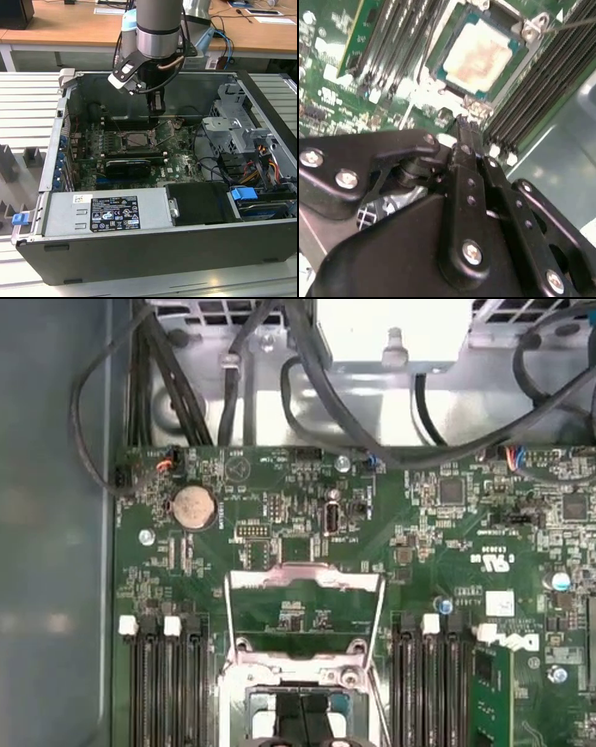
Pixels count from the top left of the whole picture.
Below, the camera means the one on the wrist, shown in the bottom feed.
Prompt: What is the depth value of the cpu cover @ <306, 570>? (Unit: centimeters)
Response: 22.3 cm.

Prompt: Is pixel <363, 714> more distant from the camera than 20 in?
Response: No.

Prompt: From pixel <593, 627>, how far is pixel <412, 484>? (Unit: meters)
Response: 0.105 m.

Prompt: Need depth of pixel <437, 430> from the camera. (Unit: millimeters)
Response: 233 mm.

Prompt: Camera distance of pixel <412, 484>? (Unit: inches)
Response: 9.1 in.

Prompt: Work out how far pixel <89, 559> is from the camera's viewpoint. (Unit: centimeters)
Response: 20.6 cm.

